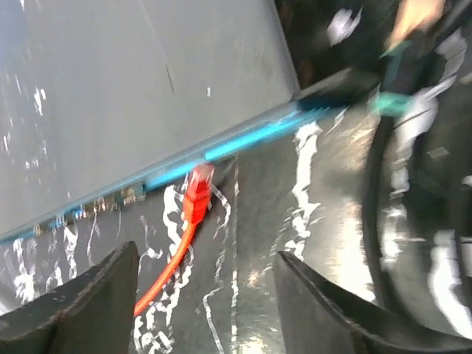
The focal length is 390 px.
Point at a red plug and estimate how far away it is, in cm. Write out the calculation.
Location: (199, 186)
Endpoints: (187, 191), (210, 196)
Size in pixels = √((210 - 187)² + (196 - 191)²) = 24 px
Real size ≈ 1.4 cm
Distance from the camera = focal length × real size / size in pixels = 390 × 1.4 / 24 = 22.8 cm
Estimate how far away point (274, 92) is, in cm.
14.3
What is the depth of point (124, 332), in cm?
13.6
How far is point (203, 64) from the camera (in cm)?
16.3
